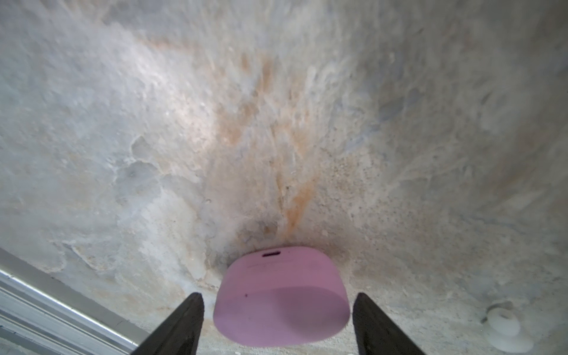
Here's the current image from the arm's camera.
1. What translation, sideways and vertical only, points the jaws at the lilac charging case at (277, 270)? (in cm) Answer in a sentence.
Adjust 0.0 centimeters right and 2.2 centimeters up.
